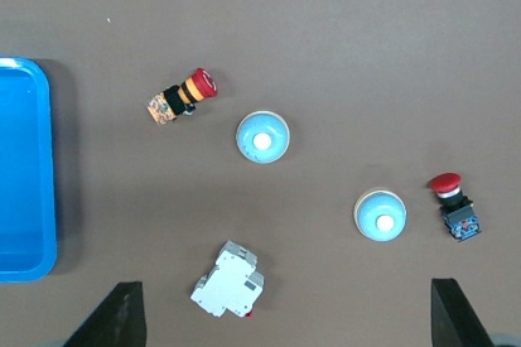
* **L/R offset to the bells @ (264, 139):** left 5 centimeters
